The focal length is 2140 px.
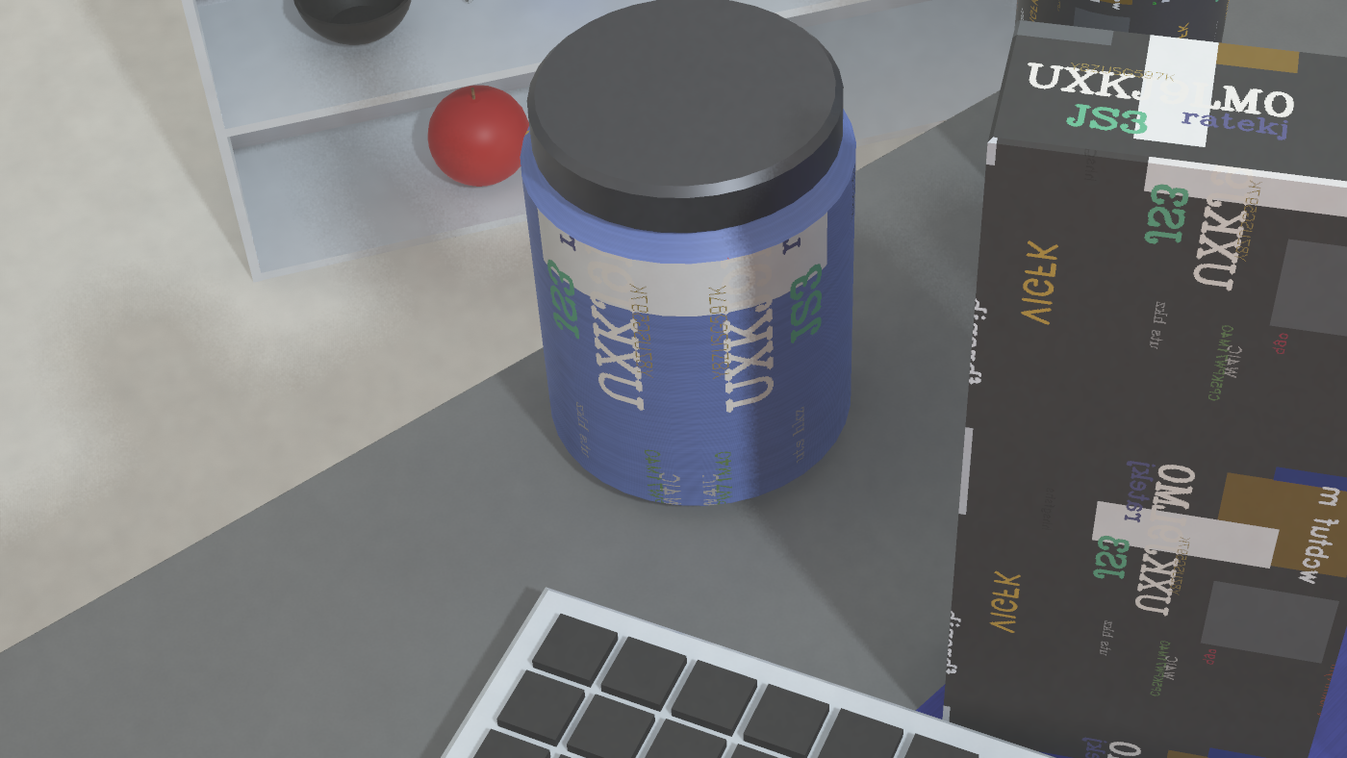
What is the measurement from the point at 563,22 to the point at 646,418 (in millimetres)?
1148

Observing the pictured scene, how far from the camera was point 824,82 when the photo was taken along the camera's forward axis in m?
0.530

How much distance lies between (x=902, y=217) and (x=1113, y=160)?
27.6 centimetres

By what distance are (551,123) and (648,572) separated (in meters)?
0.126

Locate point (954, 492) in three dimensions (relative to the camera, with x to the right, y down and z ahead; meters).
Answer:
(0.077, 0.031, 0.587)

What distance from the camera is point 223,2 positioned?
170.6 cm

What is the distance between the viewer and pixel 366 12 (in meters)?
1.681

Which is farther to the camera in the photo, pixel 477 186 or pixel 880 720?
pixel 477 186

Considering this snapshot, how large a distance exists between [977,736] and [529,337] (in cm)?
115.2

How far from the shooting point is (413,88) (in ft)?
5.310

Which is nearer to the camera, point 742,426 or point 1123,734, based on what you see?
point 1123,734

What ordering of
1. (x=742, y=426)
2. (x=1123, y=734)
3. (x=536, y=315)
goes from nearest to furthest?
(x=1123, y=734)
(x=742, y=426)
(x=536, y=315)

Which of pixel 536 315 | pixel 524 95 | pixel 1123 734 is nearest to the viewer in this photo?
pixel 1123 734

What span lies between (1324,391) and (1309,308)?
2.2cm

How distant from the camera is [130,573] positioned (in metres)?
1.500

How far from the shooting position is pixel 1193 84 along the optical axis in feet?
1.322

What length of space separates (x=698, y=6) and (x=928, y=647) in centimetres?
17.6

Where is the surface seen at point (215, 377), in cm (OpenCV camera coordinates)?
(-34.9, -0.1, 163.1)

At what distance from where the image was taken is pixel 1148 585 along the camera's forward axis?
47.2 cm

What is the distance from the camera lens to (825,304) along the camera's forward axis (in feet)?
1.802

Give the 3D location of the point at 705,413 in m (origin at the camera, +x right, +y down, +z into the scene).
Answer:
(0.008, 0.009, 0.554)

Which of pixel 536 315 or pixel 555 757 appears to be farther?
pixel 536 315

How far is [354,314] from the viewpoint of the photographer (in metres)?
1.673
